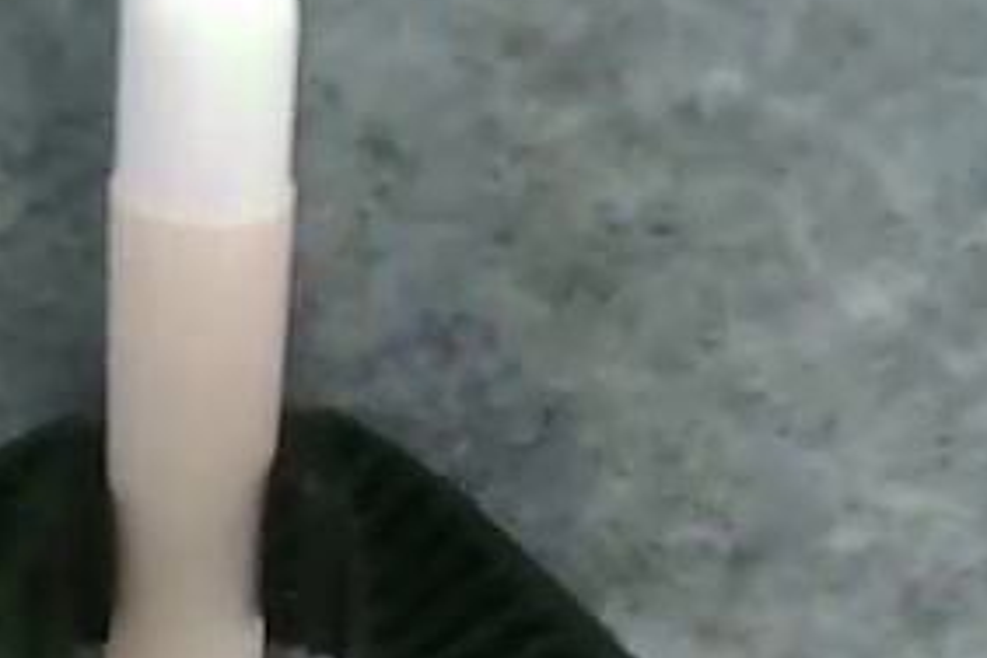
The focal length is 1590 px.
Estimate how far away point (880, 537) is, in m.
0.121
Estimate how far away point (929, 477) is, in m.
0.118
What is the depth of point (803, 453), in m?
0.118
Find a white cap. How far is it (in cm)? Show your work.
Pixel: (211, 190)
Edges: (120, 93), (295, 98)
Size in the image = sqrt((295 - 120)^2 + (98 - 93)^2) = 175 px
Actual size ≈ 1.1 cm
Distance = focal length * actual size / size in the image = 1590 * 1.1 / 175 = 10.0 cm
